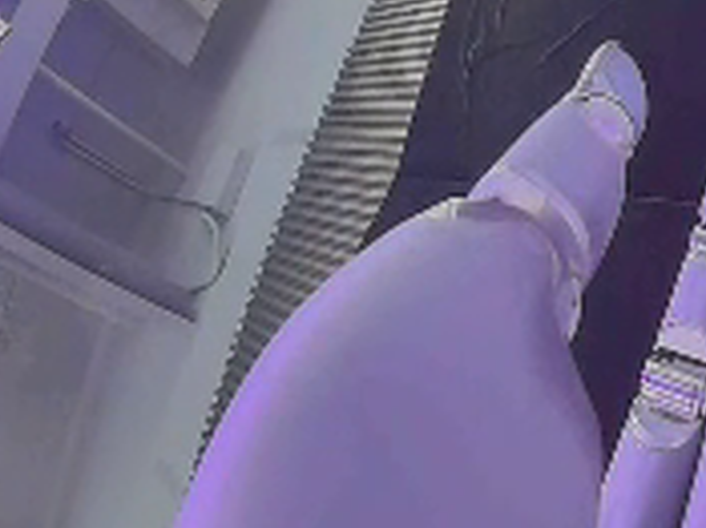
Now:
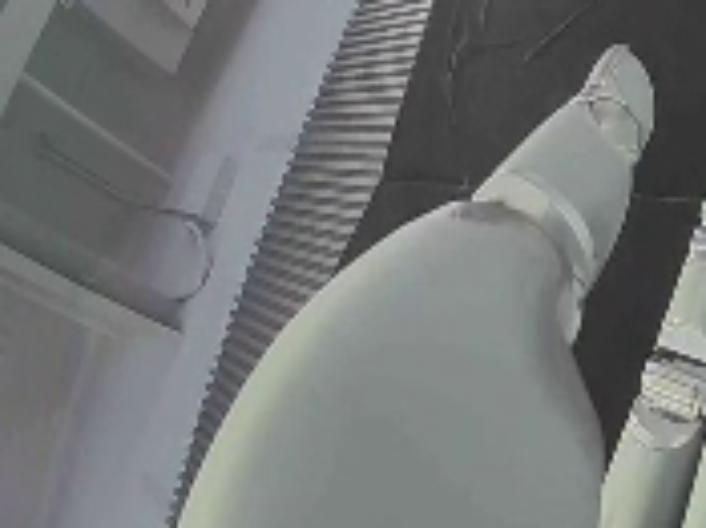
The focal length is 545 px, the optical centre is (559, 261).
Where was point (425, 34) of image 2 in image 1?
[441, 31]
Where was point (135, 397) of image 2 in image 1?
[149, 385]
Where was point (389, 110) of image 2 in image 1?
[405, 107]
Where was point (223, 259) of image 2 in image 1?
[239, 251]
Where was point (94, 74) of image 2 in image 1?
[111, 66]
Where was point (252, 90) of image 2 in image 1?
[267, 83]
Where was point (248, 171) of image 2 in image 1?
[263, 163]
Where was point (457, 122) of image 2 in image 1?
[473, 120]
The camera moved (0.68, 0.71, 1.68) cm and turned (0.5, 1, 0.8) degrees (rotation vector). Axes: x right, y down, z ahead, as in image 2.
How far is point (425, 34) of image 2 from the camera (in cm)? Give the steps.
Match in image 1: (441, 31)
Lens distortion: too large to triangulate
Estimated depth ≈ 130.6 cm
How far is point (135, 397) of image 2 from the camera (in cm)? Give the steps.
Match in image 1: (149, 385)
Lens distortion: too large to triangulate
Estimated depth ≈ 144.5 cm
